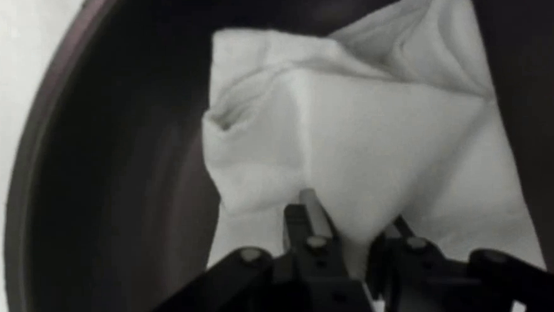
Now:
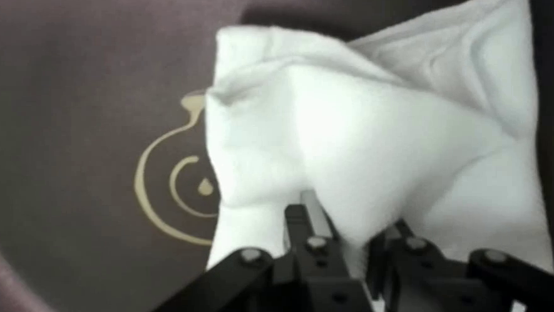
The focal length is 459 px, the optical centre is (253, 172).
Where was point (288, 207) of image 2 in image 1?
moved
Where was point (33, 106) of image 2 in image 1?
hidden
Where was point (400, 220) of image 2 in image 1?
moved
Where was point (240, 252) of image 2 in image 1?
on the gripper
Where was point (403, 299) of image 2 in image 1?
on the gripper
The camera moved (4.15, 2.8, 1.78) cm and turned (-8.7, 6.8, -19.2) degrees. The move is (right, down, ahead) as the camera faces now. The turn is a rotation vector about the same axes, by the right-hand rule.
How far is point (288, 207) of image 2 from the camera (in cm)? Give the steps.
Same point in image 1: it moved, so can't triangulate
Depth by eye ≈ 15.9 cm
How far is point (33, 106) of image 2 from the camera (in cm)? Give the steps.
Same point in image 1: hidden, so can't triangulate
Depth by eye ≈ 18.5 cm
